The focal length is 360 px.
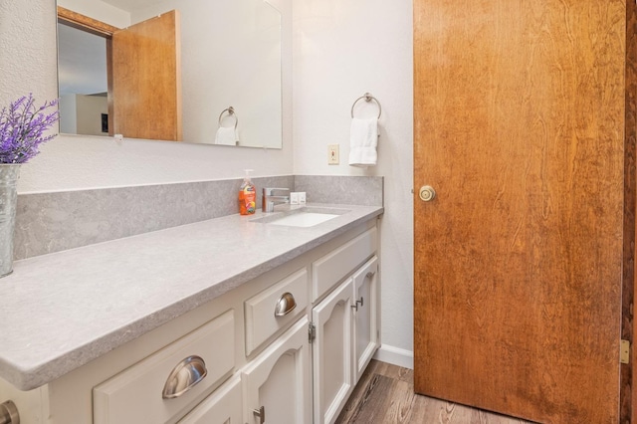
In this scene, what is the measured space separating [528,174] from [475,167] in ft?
0.61

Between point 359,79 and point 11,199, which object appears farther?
point 359,79

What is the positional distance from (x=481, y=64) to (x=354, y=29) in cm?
69

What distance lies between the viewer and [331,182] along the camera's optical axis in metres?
1.90

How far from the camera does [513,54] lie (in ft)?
4.41

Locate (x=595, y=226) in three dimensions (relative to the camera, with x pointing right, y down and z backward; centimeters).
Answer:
(99, 5, -129)

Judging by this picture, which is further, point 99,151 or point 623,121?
point 623,121

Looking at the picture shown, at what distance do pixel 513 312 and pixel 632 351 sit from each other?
39 cm

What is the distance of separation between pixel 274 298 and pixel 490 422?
115 centimetres

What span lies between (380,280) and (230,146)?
3.24ft

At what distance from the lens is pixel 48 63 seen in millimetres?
912

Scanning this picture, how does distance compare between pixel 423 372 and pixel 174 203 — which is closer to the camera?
pixel 174 203

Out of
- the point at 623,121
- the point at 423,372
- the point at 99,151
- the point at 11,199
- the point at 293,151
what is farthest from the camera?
the point at 293,151

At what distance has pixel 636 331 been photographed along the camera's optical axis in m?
1.20

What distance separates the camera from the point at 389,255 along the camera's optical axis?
1.82m

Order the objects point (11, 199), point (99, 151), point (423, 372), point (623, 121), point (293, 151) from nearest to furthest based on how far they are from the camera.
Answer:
1. point (11, 199)
2. point (99, 151)
3. point (623, 121)
4. point (423, 372)
5. point (293, 151)

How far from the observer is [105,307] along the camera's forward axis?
0.54m

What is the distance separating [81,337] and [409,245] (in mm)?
1515

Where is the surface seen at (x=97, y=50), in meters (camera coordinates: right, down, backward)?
(-0.63, -0.46, -1.02)

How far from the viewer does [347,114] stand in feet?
6.03

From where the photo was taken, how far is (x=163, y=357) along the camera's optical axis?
59 centimetres

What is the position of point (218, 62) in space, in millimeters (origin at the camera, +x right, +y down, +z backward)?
(-423, -633, -1517)

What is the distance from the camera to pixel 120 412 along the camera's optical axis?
517 millimetres
